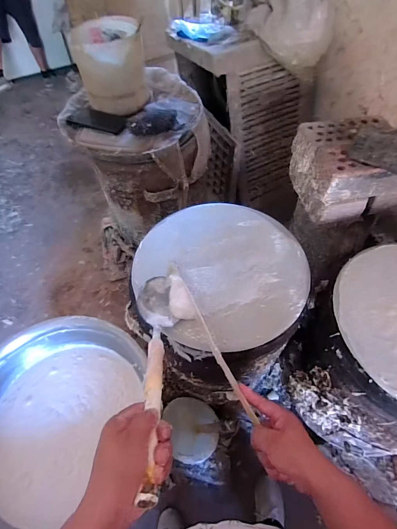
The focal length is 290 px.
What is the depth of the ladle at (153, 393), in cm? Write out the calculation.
Opposite edges: (157, 277), (154, 504)
Real size: about 33.2 cm
Size in the image = sqrt((157 - 154)^2 + (504 - 277)^2) = 227 px
Depth = focal length * real size / size in the image = 290 * 33.2 / 227 = 42.4 cm
